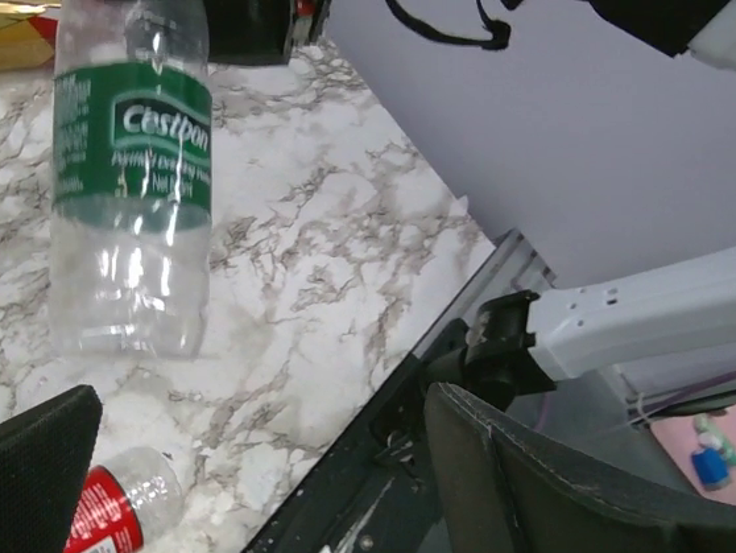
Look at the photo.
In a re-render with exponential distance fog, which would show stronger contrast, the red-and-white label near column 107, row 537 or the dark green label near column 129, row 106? The dark green label
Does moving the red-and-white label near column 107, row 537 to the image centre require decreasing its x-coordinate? No
